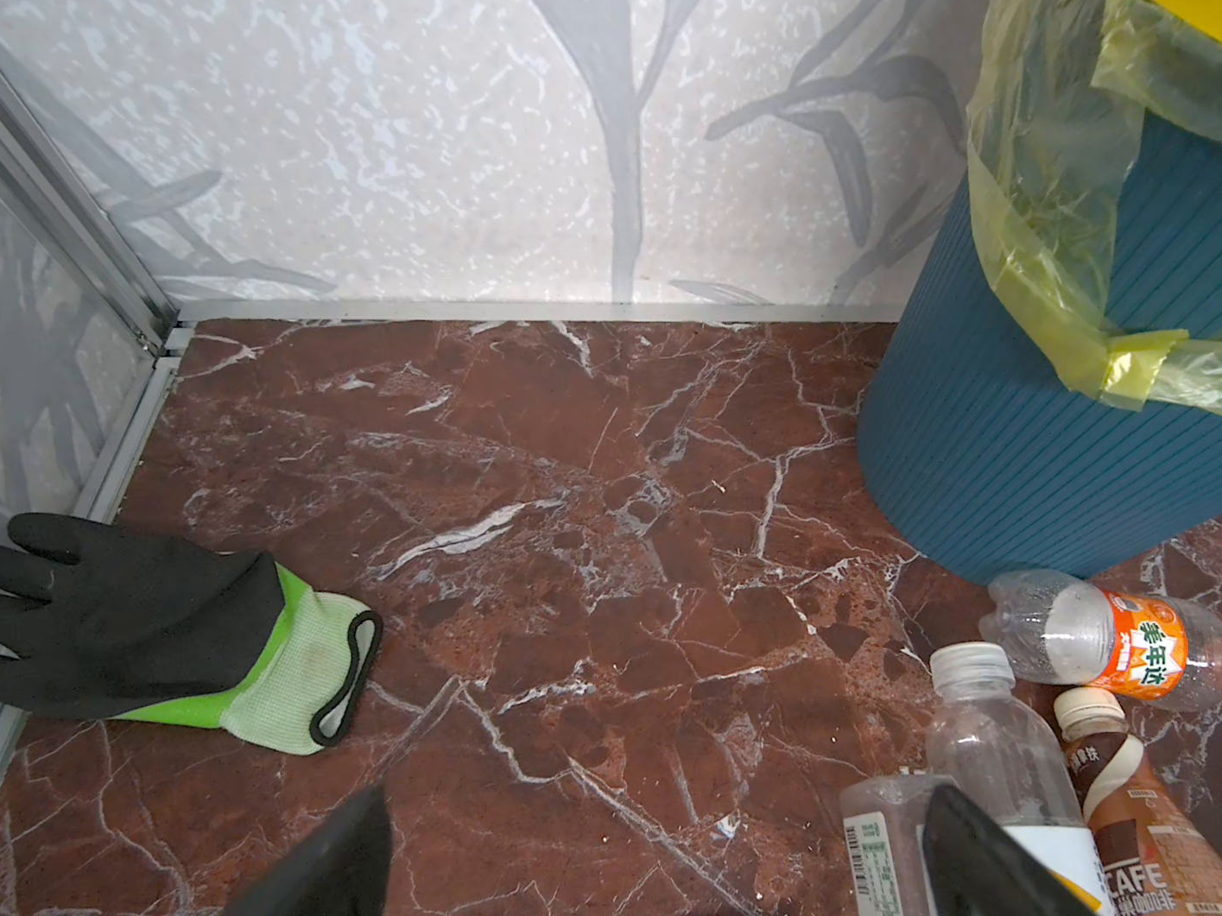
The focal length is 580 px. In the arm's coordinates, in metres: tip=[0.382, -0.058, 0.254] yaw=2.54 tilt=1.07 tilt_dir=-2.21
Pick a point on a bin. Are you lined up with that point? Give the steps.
Bin: at (1019, 474)
Spot straight below the gripper: (615, 888)
Offset right in the picture ≈ 0.209 m
Offset up in the picture ≈ 0.170 m
Picture right, in the arm's axes = (cos(yaw), sin(yaw)) = (cos(2.54), sin(2.54)) = (-0.824, 0.566)
Picture up, in the arm's axes = (-sin(yaw), cos(yaw)) = (-0.566, -0.824)
Move = offset right × picture right + offset up × picture up = 0.209 × (-0.824, 0.566) + 0.170 × (-0.566, -0.824) = (-0.268, -0.022) m
Target = tip + move = (0.382, -0.058) + (-0.268, -0.022) = (0.114, -0.080) m
Length of the move = √((-0.268)² + (-0.022)²) = 0.269 m
Lined up (within 0.02 m)? 0.269 ≥ 0.02, so no
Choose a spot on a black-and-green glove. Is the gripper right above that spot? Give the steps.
Black-and-green glove: at (144, 628)
Spot straight below the gripper: (615, 888)
Offset right in the picture ≈ -0.264 m
Offset up in the picture ≈ 0.115 m
Picture right, in the arm's axes = (cos(yaw), sin(yaw)) = (cos(2.54), sin(2.54)) = (-0.824, 0.566)
Picture up, in the arm's axes = (-sin(yaw), cos(yaw)) = (-0.566, -0.824)
Move = offset right × picture right + offset up × picture up = -0.264 × (-0.824, 0.566) + 0.115 × (-0.566, -0.824) = (0.152, -0.244) m
Target = tip + move = (0.382, -0.058) + (0.152, -0.244) = (0.534, -0.302) m
Length of the move = √(0.152² + (-0.244)²) = 0.287 m
Lined up (within 0.02 m)? 0.287 ≥ 0.02, so no
